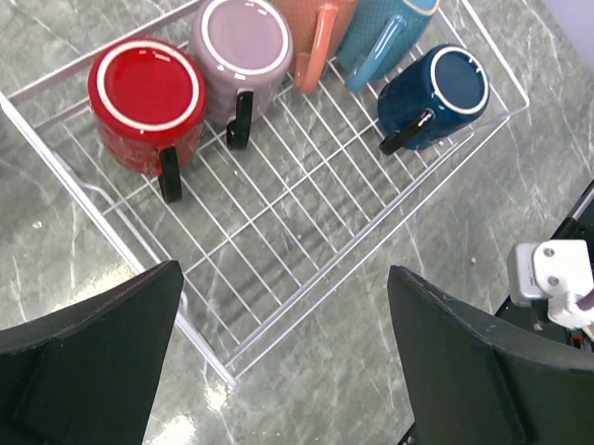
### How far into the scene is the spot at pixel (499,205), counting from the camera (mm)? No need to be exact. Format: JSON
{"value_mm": 551}

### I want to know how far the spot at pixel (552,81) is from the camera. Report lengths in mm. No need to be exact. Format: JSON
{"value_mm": 626}

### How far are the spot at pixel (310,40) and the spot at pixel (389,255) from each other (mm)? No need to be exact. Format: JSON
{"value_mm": 260}

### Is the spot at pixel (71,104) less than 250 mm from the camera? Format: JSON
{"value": false}

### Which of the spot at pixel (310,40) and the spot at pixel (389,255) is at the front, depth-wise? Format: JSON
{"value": "spot at pixel (310,40)"}

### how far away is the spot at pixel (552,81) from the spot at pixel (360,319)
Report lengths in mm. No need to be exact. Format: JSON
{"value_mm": 505}

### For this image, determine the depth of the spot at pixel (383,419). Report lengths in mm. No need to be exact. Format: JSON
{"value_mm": 449}

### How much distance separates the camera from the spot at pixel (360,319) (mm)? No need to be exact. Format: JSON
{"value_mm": 458}

